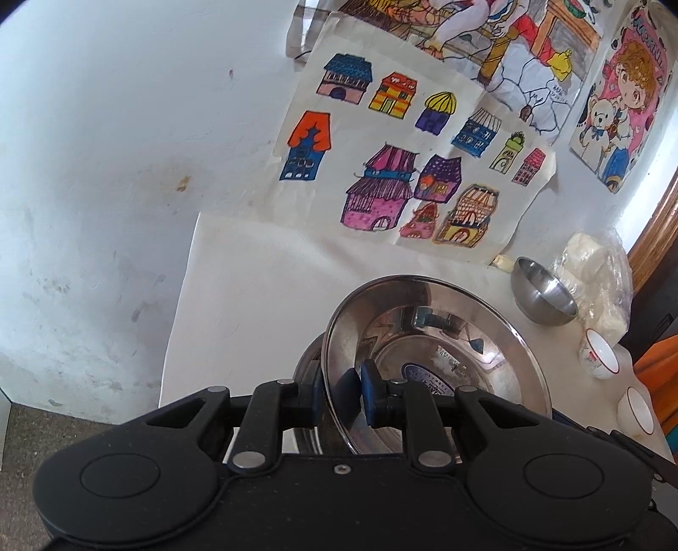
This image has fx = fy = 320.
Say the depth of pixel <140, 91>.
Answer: 0.206 m
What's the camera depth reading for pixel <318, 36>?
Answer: 0.214 m
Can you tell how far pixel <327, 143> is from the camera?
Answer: 0.296 m
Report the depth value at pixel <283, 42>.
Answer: 0.213 m
